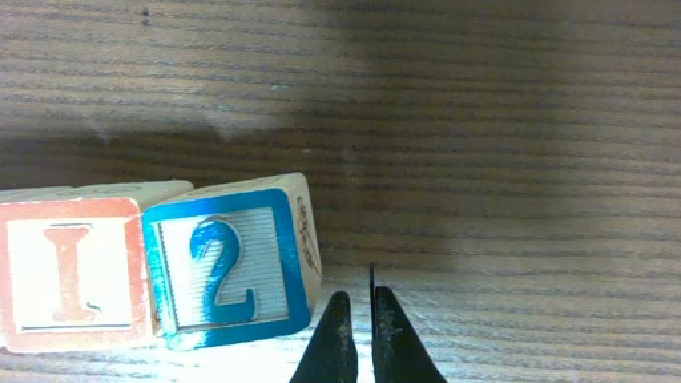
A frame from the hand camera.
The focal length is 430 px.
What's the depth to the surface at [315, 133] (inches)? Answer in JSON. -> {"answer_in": 4.4}
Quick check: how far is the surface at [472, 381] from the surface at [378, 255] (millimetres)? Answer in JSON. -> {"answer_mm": 44}
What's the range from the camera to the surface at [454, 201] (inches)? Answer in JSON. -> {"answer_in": 4.4}
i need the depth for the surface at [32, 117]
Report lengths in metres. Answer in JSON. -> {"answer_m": 0.113}
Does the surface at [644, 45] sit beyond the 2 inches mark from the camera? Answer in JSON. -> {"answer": true}
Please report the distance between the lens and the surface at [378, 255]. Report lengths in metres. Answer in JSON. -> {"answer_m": 0.115}
